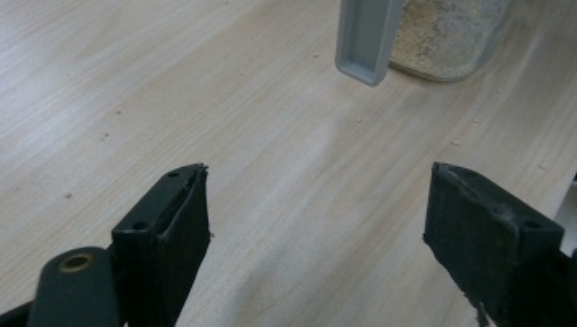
The spot at (212, 78) is at a depth of 19.0 cm.
Of the container seen at (453, 26) and the spot at (219, 242), the one farther from the camera is the container seen at (453, 26).
The camera sees the spot at (383, 96) at a depth of 17.5 cm.
The spot at (526, 282) has a depth from the camera of 6.6 cm.
Taking depth into account, the container seen at (453, 26) and the spot at (212, 78) are 14.0 cm apart.
The vector from the spot at (526, 282) to the spot at (219, 242) has a length of 10.4 cm.
The spot at (165, 196) and the spot at (383, 96) are 12.8 cm apart.
From the lens, the spot at (165, 196) is about 7.9 cm away.
